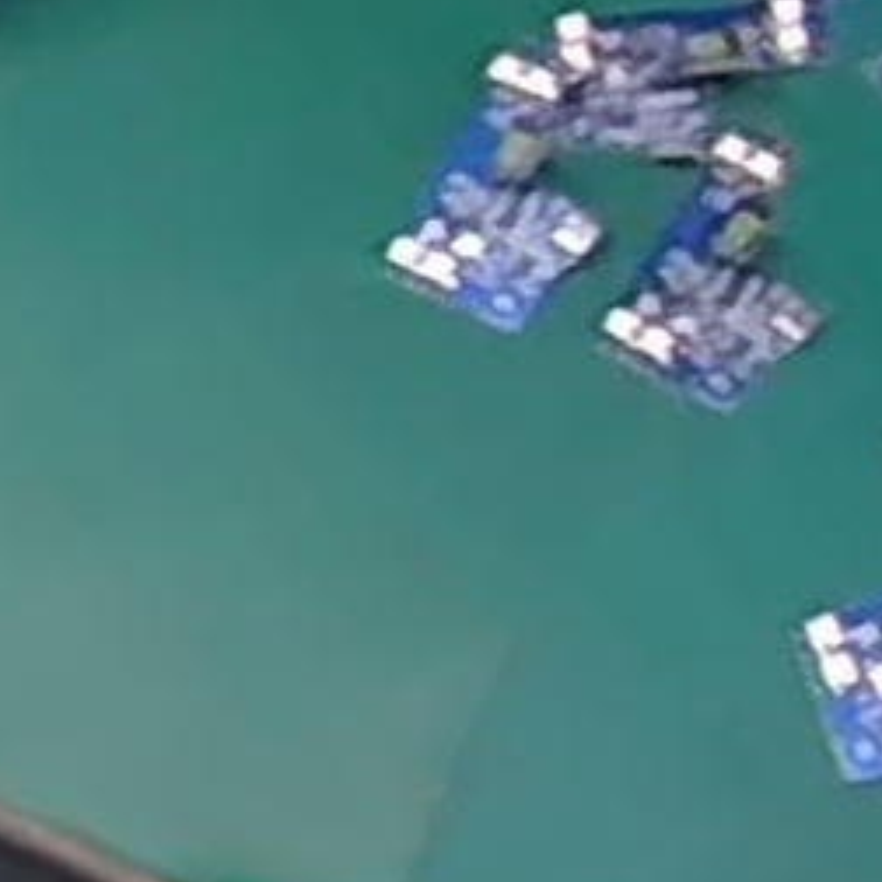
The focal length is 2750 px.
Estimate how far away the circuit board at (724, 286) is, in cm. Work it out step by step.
Endpoints: (784, 148), (640, 370)
True size ~ 5.3 cm
Size in the image = sqrt((784 - 640)**2 + (370 - 148)**2) = 265 px
Depth = focal length * true size / size in the image = 2750 * 5.3 / 265 = 55.0 cm
